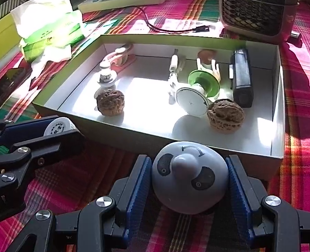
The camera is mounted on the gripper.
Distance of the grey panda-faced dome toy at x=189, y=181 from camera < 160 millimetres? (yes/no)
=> Yes
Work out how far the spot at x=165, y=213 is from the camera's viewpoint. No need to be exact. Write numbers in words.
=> One hundred forty-nine millimetres
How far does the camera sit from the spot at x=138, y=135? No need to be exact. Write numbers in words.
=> One hundred fifty-seven millimetres
